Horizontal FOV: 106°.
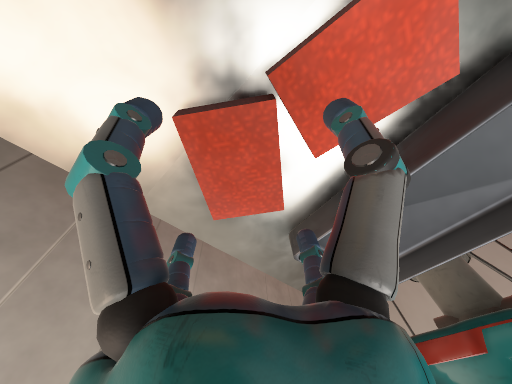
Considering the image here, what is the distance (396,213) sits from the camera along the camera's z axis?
4.9cm

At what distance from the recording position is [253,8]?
0.11 metres

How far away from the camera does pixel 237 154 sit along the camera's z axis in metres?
0.15

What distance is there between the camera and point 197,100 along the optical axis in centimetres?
13.9

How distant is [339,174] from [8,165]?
1.19 metres

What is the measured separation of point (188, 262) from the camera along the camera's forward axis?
0.438 ft

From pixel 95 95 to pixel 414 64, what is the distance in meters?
0.21

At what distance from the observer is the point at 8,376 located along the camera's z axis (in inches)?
19.40

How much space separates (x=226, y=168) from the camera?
0.15m

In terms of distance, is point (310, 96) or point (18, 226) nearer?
point (310, 96)

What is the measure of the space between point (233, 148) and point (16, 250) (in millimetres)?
939

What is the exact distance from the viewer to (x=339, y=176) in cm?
18.7

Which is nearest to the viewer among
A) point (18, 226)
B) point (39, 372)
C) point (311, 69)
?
point (311, 69)

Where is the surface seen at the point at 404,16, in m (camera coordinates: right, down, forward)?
(0.080, -0.094, 0.103)

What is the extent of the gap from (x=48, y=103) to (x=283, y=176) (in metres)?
0.18

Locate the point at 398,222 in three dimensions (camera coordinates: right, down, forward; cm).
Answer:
(3.7, 0.8, 4.9)

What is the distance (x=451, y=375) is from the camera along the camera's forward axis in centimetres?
28.5

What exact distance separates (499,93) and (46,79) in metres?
0.29

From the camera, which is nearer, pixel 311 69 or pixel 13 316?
pixel 311 69

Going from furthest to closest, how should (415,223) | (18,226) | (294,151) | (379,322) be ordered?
(18,226) > (415,223) > (294,151) > (379,322)

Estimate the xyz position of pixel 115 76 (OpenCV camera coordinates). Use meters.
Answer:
(-0.093, -0.076, 0.127)

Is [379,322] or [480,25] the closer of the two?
[379,322]

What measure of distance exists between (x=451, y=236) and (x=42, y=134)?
425 millimetres
